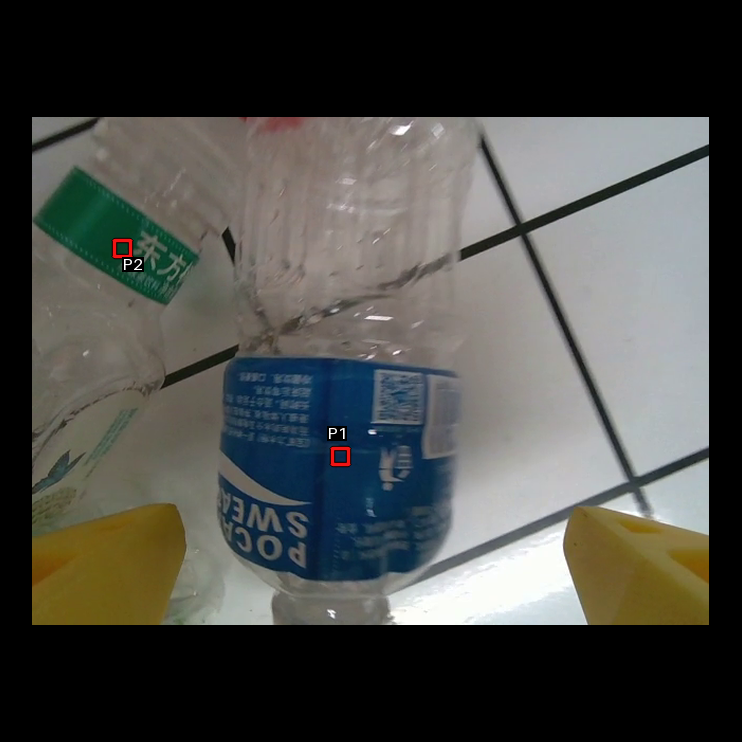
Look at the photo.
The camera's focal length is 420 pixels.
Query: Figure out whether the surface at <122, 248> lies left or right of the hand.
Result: left
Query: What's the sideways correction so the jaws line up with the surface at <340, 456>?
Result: 7 mm to the left
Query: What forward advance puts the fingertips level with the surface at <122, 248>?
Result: ~42 mm
